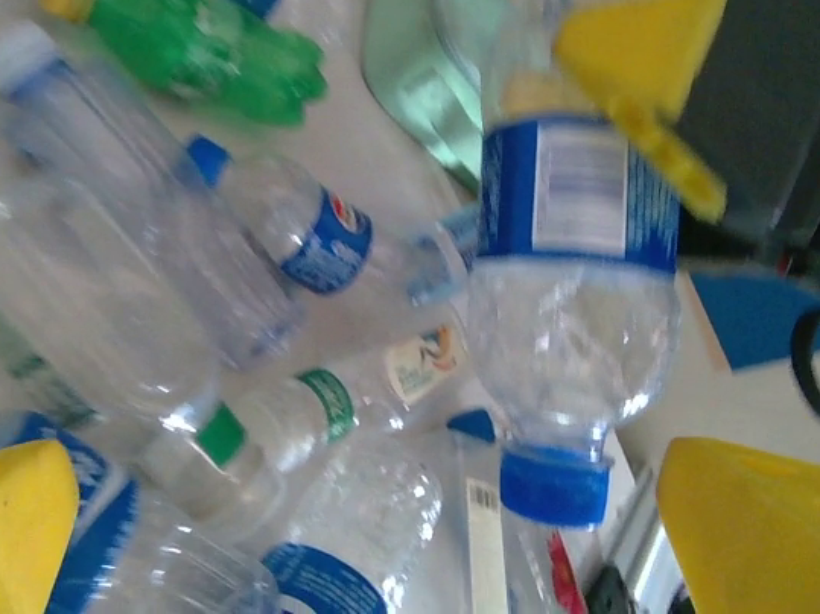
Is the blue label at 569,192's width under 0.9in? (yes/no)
No.
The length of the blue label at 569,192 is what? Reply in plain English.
Maybe 2.1in.
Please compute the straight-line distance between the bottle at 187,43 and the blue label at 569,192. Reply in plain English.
Estimated: 9.0in.
